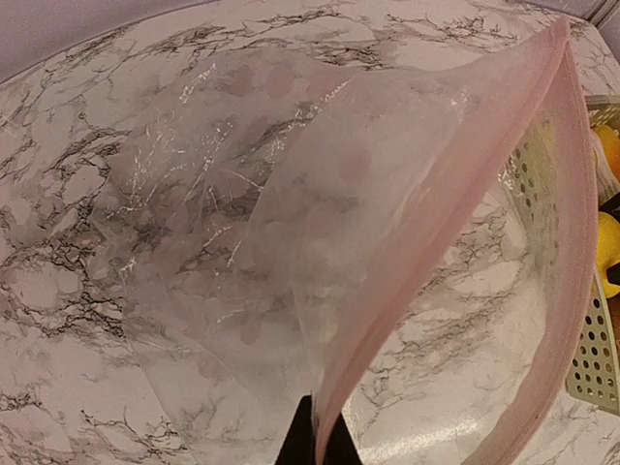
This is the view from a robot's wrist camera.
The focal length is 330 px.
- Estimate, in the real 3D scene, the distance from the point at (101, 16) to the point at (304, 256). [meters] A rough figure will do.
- roughly 0.46 m
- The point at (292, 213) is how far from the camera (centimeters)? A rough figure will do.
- 28 cm, roughly.
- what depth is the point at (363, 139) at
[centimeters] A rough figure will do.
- Estimated at 30 cm.
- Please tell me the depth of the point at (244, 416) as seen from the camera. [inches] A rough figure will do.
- Looks like 10 in.
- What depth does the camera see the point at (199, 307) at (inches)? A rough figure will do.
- Maybe 10 in.
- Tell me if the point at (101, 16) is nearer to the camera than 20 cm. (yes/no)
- no
